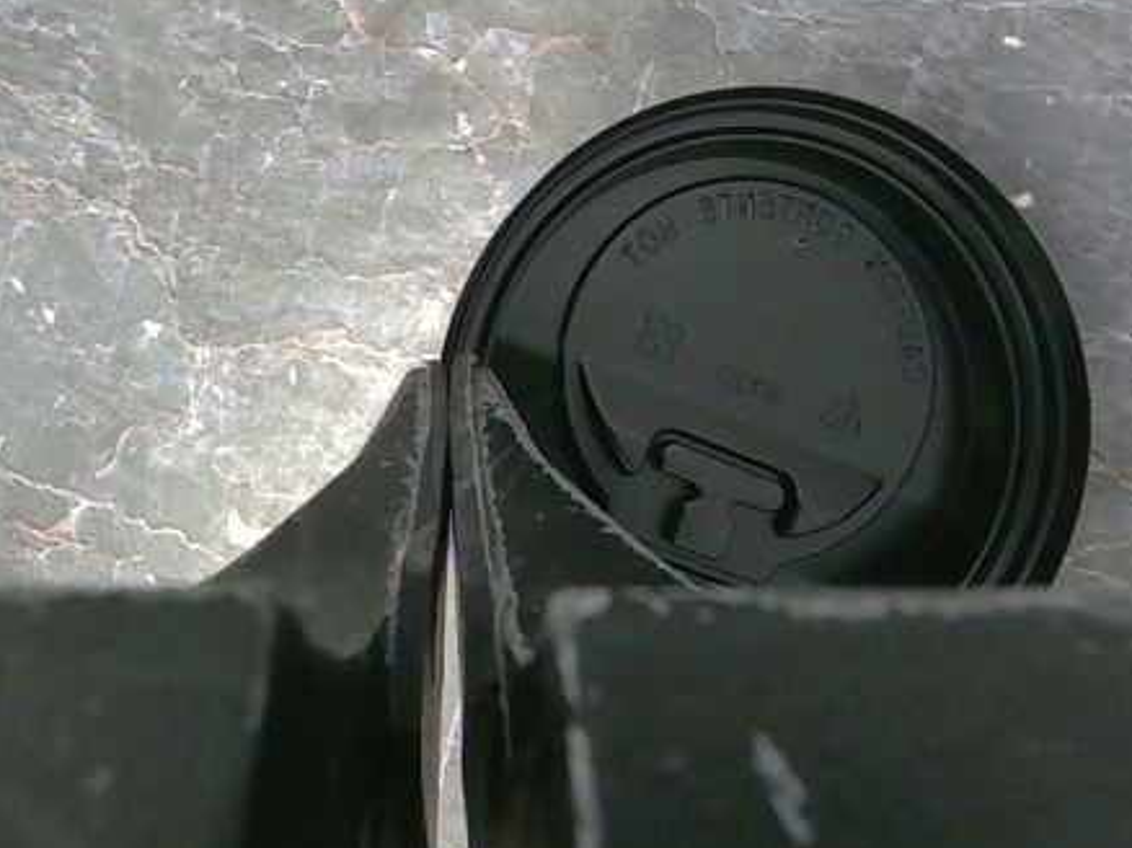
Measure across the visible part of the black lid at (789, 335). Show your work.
True size ≈ 8.5 cm
Opposite edges: (451, 332), (1079, 339)
Size in pixels = √((1079 − 451)² + (339 − 332)²) = 628 px
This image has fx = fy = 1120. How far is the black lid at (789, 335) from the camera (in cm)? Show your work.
Depth = focal length × true size ÷ size in pixels = 1120 × 8.5 ÷ 628 = 15.2 cm
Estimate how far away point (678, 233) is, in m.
0.162
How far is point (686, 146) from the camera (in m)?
0.163
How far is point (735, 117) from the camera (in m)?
0.162
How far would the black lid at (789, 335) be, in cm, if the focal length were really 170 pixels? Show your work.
Depth = focal length × true size ÷ size in pixels = 170 × 8.5 ÷ 628 = 2.3 cm
